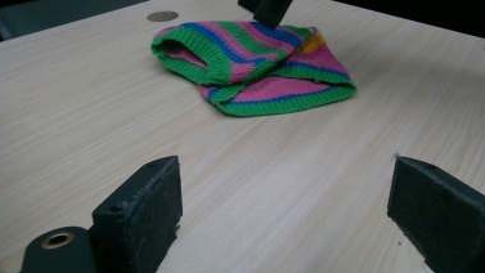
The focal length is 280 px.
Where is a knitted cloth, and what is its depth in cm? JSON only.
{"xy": [265, 71], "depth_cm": 29.9}
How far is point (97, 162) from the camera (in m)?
0.228
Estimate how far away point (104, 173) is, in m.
0.221
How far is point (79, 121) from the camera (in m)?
0.265
